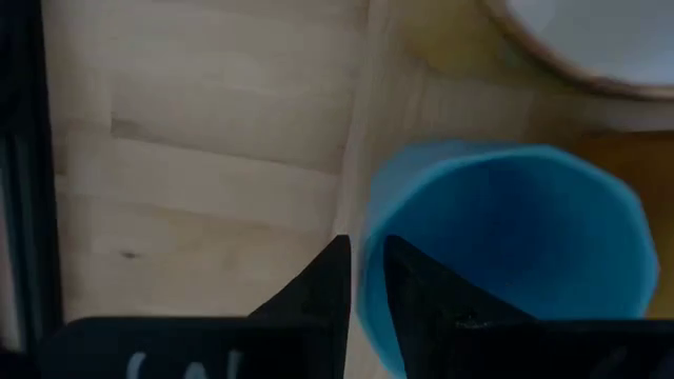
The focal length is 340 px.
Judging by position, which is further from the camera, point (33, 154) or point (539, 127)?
point (33, 154)

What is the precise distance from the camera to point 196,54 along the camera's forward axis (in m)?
0.220

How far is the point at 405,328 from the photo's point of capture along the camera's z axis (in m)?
0.082

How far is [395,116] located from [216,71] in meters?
0.122

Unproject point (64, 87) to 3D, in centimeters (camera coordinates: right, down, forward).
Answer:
(-18.6, -7.2, 22.9)

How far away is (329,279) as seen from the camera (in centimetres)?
7.4

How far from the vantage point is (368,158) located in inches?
8.01

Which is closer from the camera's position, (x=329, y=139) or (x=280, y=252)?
(x=329, y=139)

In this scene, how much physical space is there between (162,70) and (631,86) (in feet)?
0.905

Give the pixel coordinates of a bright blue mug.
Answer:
(506, 242)

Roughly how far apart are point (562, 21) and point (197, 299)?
303mm

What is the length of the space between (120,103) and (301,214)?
5.71 inches

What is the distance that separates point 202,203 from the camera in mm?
249

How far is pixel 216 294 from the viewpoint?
10.65 inches

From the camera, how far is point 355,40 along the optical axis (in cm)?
21.4

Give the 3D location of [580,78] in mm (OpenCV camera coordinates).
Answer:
(128, -61, 179)

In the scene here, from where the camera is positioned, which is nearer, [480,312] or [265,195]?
[480,312]

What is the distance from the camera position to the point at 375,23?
0.662 feet
